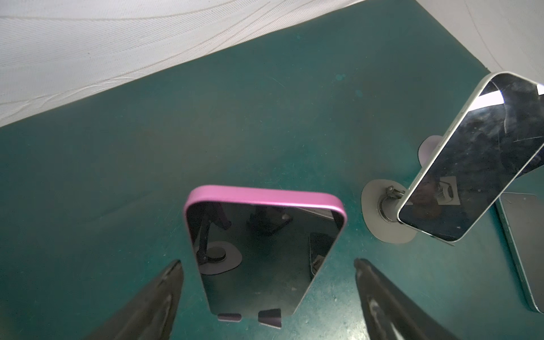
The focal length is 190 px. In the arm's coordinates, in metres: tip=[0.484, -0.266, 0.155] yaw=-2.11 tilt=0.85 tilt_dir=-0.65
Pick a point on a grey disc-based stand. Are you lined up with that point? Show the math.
Grey disc-based stand: pixel (390, 231)
Spot straight below the gripper: (255, 256)
Offset right in the image ≈ 0.179 m
Offset up in the image ≈ 0.026 m
Image right, in the arm's axes = (cos(yaw), sin(yaw)) = (cos(-2.11), sin(-2.11)) = (-0.513, -0.858)
Image up, in the arm's axes = (-sin(yaw), cos(yaw)) = (0.858, -0.513)
Move = offset right × image right + offset up × image up = 0.179 × (-0.513, -0.858) + 0.026 × (0.858, -0.513) = (-0.070, -0.167) m
Goal = tip + move = (0.484, -0.266) + (-0.070, -0.167) = (0.414, -0.433) m
Length of the move = √((-0.070)² + (-0.167)²) = 0.181 m
Lined up (within 0.02 m)? 0.181 ≥ 0.02, so no
